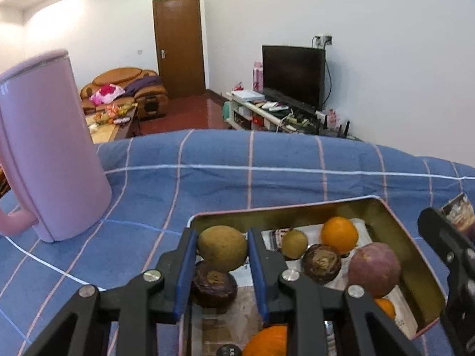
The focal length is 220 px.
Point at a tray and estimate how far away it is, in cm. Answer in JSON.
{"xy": [206, 329], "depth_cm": 13.9}
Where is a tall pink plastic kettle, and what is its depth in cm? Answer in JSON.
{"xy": [38, 155], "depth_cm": 16.7}
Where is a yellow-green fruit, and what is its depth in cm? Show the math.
Position in the image: (223, 246)
Opposite edges: (222, 225), (222, 271)
Apparent size = 271 - 225 = 46 px
Real size: about 2.5 cm
Distance from the camera = focal length * real size / apparent size = 220 * 2.5 / 46 = 12.0 cm
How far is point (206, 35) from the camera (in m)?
3.469
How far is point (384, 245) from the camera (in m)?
0.139
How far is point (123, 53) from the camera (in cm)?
313.7
